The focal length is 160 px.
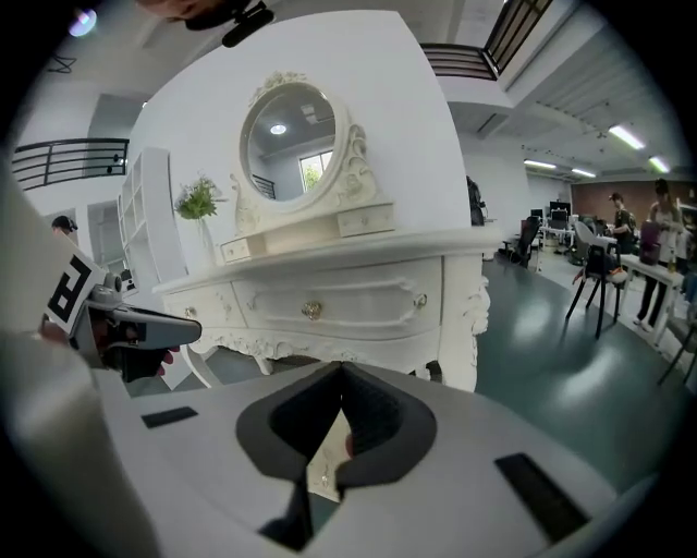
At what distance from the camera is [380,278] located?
22.5 centimetres

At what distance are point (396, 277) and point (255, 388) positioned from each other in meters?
0.200

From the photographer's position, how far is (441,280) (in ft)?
0.701

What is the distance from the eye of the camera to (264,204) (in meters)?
0.646

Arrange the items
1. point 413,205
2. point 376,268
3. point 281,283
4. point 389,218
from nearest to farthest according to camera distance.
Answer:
1. point 376,268
2. point 281,283
3. point 389,218
4. point 413,205

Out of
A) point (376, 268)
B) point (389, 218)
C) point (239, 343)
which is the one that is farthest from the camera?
point (389, 218)

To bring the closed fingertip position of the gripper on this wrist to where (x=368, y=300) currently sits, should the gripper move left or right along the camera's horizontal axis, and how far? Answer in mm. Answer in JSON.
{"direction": "right", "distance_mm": 44}

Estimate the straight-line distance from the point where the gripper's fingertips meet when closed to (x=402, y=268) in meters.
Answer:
0.156

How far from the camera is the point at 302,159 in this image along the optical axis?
0.580 m

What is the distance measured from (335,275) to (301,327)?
0.410 ft

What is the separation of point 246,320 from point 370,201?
54.5 cm

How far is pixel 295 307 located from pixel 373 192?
49.5 cm

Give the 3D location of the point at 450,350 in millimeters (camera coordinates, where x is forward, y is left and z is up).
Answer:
(245, -186, -120)

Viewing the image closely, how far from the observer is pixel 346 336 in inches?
10.30

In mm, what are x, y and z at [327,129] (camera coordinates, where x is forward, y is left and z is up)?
(510, 64, 601)

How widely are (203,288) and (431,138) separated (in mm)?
883

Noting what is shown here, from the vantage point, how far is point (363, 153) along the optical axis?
1.678ft

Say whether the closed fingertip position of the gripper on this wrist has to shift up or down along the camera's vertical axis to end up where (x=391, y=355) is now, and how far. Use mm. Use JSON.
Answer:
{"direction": "down", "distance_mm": 67}

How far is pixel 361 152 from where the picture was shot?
1.676ft

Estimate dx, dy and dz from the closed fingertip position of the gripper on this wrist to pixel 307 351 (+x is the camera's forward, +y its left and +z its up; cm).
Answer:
(19.8, 6.3, -8.4)

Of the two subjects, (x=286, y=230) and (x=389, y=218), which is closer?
(x=389, y=218)

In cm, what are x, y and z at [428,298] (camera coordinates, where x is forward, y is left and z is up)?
(22.2, -12.3, -2.4)

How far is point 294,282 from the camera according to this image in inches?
10.37

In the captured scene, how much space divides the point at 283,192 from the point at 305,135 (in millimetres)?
259

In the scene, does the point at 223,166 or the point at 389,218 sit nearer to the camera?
the point at 389,218

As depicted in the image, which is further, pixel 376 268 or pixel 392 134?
pixel 392 134

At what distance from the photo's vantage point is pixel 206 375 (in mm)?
530
